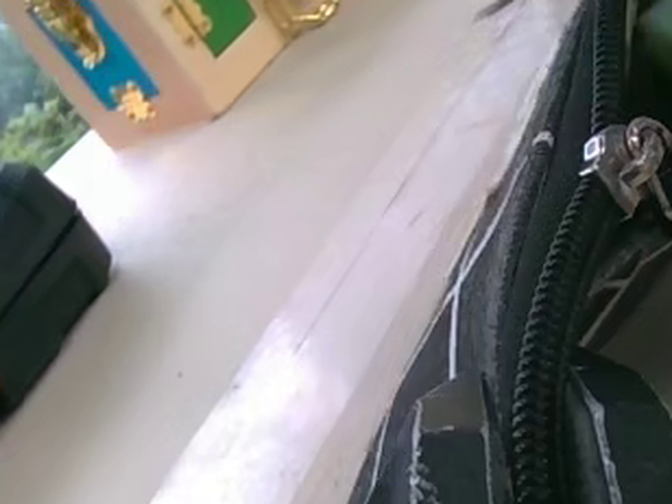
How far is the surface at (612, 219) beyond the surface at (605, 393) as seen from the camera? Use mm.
27 mm
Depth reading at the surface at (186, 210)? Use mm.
401 mm
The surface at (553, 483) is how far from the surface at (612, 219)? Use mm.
41 mm
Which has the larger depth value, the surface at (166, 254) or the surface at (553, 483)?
The surface at (166, 254)
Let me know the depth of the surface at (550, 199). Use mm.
101 mm
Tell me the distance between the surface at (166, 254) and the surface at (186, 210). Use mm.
34 mm
